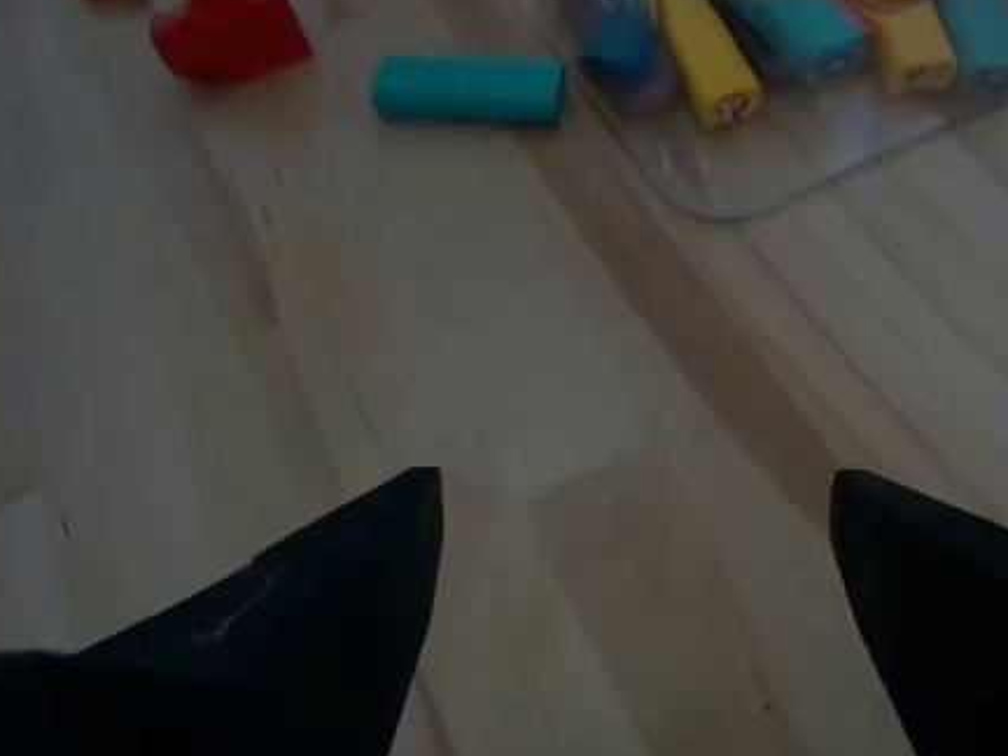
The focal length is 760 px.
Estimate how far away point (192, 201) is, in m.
0.301
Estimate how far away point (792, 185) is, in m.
0.282
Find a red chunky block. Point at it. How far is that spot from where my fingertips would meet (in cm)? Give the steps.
Where the fingertips would meet: at (645, 496), depth ~ 10.9 cm
Red chunky block: at (229, 38), depth ~ 31.2 cm
Ahead = object depth - fingertip depth = 31.2 - 10.9 = 20.3 cm
Right of the fingertips ~ -15.2 cm
Down from the fingertips ~ -15.5 cm
Straight-line distance = sqrt(ahead**2 + right**2 + down**2) = sqrt(20.3**2 + (-15.2)**2 + (-15.5)**2) = 29.7 cm
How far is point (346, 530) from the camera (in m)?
0.082
